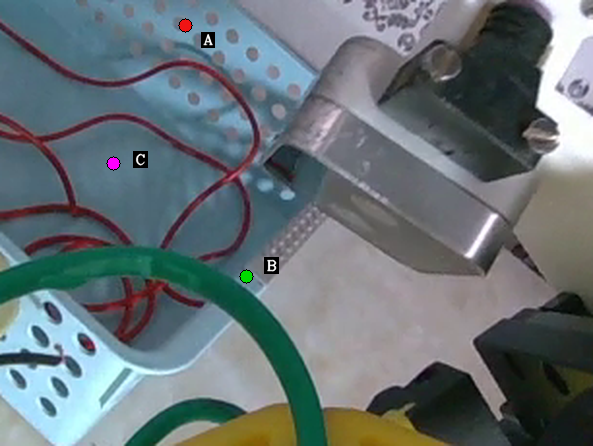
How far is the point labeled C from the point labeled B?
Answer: 0.149 meters
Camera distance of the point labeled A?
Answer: 0.410 meters
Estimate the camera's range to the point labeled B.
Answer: 0.280 meters
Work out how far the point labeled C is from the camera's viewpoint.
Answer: 0.397 meters
